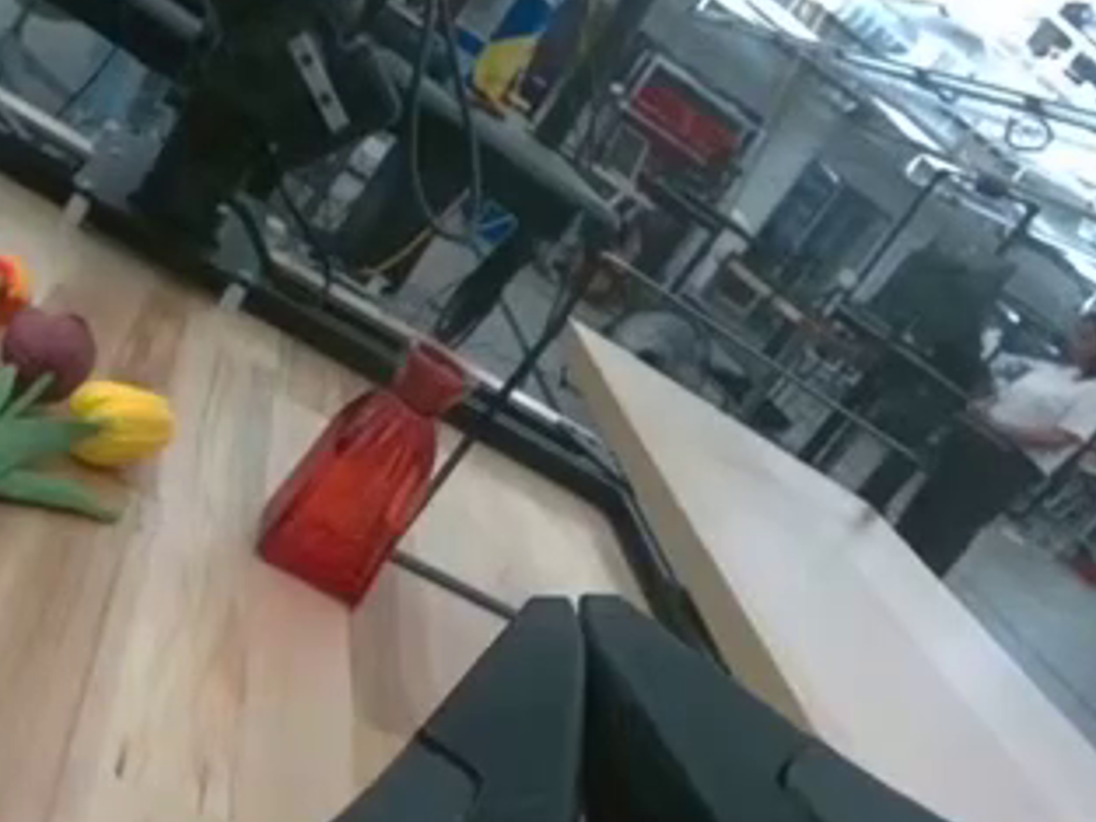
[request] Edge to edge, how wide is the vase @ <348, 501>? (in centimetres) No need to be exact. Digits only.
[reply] 5
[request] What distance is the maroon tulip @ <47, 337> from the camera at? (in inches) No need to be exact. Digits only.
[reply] 18
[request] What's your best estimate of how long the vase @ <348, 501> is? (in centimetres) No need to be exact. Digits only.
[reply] 11
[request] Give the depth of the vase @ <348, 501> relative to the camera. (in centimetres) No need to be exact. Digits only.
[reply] 48
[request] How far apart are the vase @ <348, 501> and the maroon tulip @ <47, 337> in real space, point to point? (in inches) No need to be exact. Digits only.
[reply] 6
